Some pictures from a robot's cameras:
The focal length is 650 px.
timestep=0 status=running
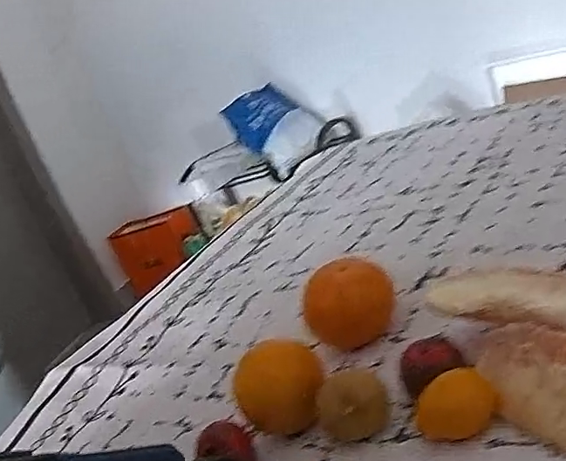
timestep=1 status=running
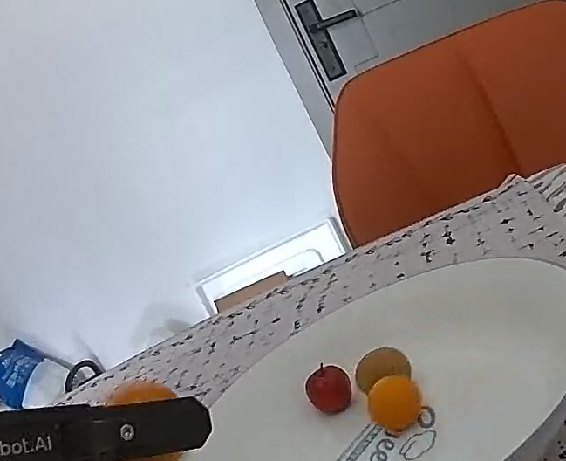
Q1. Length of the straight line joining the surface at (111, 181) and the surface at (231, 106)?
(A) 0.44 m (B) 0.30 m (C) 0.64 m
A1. (A)

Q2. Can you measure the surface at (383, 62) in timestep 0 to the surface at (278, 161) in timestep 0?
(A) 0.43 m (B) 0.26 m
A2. (A)

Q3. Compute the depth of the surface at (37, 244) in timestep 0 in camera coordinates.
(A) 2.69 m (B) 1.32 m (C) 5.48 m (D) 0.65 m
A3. (A)

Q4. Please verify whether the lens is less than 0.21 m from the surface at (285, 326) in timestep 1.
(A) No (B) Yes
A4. (A)

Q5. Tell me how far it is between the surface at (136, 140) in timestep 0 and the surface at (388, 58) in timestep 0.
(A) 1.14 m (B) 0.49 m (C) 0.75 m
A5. (A)

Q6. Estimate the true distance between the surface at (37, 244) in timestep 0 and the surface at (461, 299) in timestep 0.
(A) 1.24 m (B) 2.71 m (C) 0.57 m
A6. (B)

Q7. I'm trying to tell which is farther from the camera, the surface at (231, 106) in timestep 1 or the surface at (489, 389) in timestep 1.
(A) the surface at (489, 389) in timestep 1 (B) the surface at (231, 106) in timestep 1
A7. (B)

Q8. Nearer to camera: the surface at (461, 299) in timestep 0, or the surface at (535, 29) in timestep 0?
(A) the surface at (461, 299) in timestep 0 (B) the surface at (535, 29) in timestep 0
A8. (A)

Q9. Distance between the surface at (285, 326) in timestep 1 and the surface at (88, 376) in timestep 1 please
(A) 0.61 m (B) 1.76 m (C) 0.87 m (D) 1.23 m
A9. (B)

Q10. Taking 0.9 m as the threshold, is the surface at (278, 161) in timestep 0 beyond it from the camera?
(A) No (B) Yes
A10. (B)

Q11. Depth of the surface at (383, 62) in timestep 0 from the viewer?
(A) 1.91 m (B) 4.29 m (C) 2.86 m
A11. (A)

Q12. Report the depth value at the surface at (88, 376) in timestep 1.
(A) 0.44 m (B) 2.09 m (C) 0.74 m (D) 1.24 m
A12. (B)

